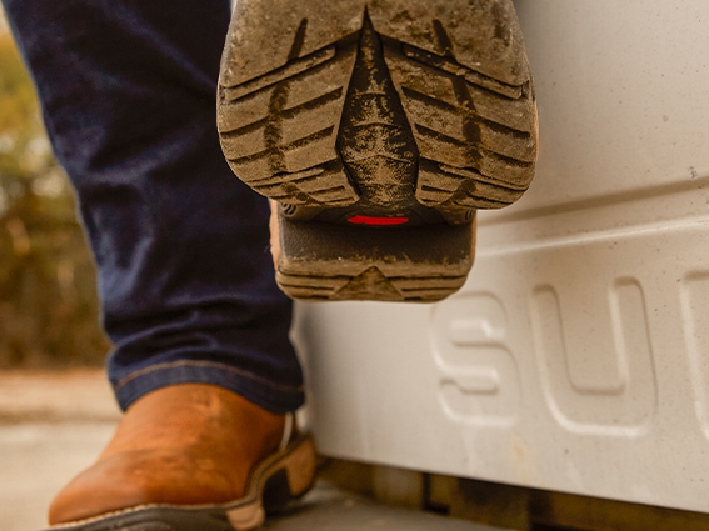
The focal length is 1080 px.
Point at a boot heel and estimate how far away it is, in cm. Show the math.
Position in the image: (373, 261)
Edge pixels: (275, 261), (474, 260)
Apparent size = √((474 - 275)² + (261 - 260)²) = 199 px
Actual size ≈ 9.3 cm
Distance = focal length × actual size / apparent size = 1080 × 9.3 / 199 = 50.5 cm
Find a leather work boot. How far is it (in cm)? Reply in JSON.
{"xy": [375, 106], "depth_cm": 44.4}
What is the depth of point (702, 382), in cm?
47.2
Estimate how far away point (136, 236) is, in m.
0.667
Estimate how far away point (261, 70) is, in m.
0.435
